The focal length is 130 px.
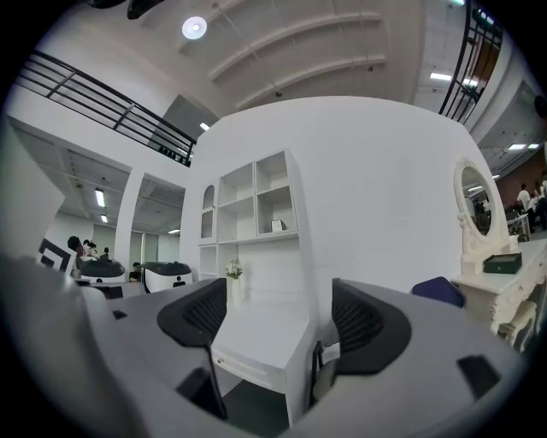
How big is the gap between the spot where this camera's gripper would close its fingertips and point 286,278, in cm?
94.2

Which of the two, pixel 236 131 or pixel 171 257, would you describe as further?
pixel 171 257

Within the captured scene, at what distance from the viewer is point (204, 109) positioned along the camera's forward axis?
272.0cm

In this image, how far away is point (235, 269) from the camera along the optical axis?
3.007ft

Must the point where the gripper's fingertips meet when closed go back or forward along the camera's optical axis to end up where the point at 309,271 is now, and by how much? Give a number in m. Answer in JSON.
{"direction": "forward", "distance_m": 0.637}

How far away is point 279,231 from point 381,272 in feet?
2.378

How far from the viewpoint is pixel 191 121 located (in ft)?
9.705

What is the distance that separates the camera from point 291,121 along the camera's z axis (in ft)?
4.060

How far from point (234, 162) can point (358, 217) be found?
1450 millimetres

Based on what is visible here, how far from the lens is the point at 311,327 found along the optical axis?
59.8 centimetres

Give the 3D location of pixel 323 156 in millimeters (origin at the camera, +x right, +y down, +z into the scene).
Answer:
(411, -535, 1000)

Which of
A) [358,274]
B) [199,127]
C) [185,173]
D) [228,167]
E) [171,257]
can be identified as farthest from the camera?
[171,257]

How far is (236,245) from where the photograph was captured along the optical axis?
47.88 inches

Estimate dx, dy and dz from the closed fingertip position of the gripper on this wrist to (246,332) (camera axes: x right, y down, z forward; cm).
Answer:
(-13.5, 50.9, 40.6)

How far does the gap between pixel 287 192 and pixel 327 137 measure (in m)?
0.677

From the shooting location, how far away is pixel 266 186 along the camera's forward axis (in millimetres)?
1085

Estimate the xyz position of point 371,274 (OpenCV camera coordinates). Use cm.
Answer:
(62.7, 36.0, 69.2)

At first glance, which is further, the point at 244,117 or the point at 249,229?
the point at 244,117

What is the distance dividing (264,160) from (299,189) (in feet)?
1.230

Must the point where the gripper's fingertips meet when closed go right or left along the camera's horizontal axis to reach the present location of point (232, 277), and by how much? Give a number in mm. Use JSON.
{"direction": "left", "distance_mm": 329}

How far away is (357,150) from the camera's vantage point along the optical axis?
2.876ft

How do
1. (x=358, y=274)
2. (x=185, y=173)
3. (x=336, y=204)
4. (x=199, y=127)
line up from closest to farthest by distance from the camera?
(x=358, y=274), (x=336, y=204), (x=185, y=173), (x=199, y=127)

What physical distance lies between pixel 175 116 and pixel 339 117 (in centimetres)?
428.8

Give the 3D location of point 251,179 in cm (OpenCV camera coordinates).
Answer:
(-23.2, -39.3, 123.7)

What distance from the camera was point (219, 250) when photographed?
40.04 inches

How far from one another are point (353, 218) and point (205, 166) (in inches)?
82.90

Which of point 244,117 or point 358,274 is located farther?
point 244,117
